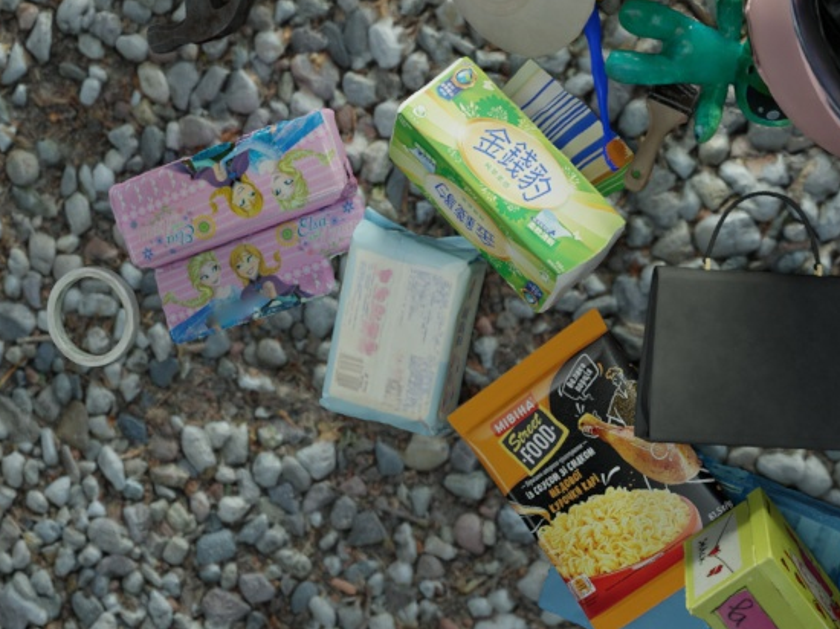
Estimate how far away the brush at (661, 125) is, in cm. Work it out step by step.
Opposite edges: (663, 85), (638, 192)
Physical size parallel to the image plane ≈ 8.8 cm
Size in the image = √((663 − 638)² + (192 − 85)²) = 110 px
Focal length ≈ 1400 px
Depth = focal length × physical size ÷ size in the image = 1400 × 8.8 ÷ 110 = 112.0 cm
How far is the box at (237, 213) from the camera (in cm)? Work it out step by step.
Opposite edges: (130, 259), (355, 179)
Physical size parallel to the image plane ≈ 21.3 cm
Size in the image = √((355 − 130)² + (259 − 179)²) = 239 px
Depth = focal length × physical size ÷ size in the image = 1400 × 21.3 ÷ 239 = 124.8 cm
